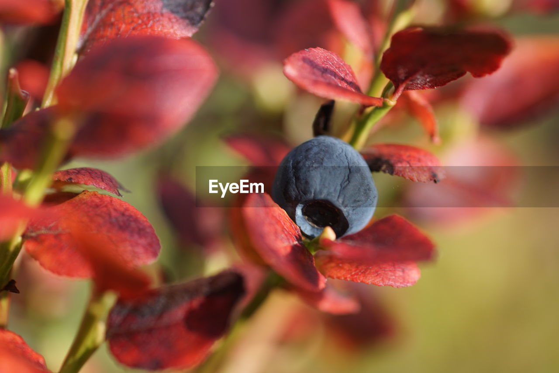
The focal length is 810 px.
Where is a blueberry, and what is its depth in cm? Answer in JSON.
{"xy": [325, 187], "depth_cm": 6.2}
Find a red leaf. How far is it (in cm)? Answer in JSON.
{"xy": [136, 92], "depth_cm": 5.2}
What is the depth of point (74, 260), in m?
0.060
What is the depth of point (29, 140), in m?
0.055
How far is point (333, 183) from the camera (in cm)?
6.2
